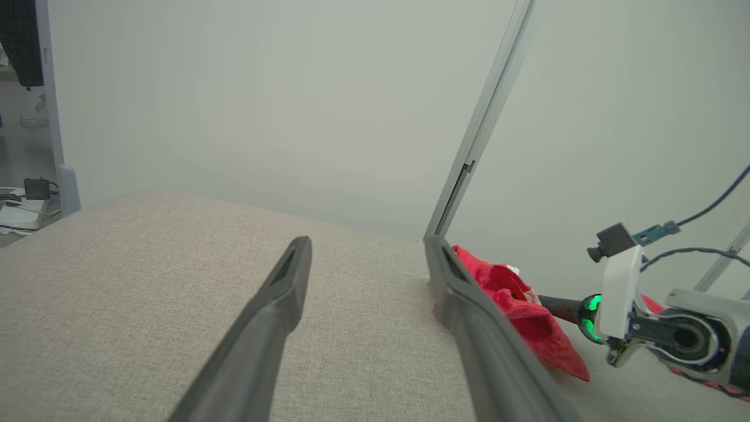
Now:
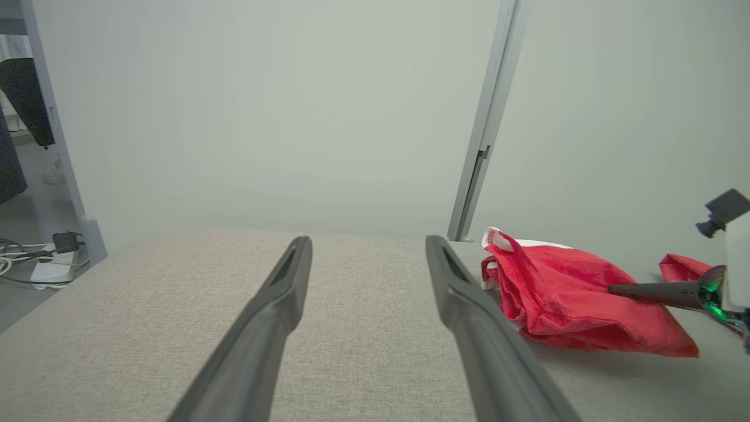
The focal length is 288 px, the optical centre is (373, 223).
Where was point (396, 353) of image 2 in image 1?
[357, 333]
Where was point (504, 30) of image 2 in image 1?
[505, 53]
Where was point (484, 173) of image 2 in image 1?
[466, 185]
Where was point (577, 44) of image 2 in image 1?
[569, 79]
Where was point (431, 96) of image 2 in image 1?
[428, 104]
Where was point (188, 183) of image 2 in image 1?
[176, 148]
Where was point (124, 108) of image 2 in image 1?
[121, 62]
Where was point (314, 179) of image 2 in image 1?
[304, 164]
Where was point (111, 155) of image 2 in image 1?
[100, 107]
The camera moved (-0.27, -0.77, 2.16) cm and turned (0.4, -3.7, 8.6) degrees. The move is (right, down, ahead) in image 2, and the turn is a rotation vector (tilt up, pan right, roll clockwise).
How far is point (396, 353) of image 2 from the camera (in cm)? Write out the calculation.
Match in image 1: (357, 333)
Lens distortion: small
With the camera's turn undone = (357, 333) rotated by (-0.4, 3.7, -8.6) degrees = (392, 335)
Disparity in y = 335 - 353 = -18 px
Pixels from centre = 335 - 223 = 112 px
Depth = (focal length · move down - pixels from centre · move ahead) / disparity = (288 · (-0.77) - 112 · 2.16) / (-18) = (-221.76 - 241.92) / (-18) = -463.68 / (-18) = 25.8 cm
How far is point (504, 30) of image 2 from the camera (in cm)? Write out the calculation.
Match in image 1: (505, 53)
Lens distortion: small
With the camera's turn undone = (505, 53) rotated by (-0.4, 3.7, -8.6) degrees = (500, 31)
Disparity in x = 500 - 504 = -4 px, too small to triangulate
Depth ≈ 62.4 cm
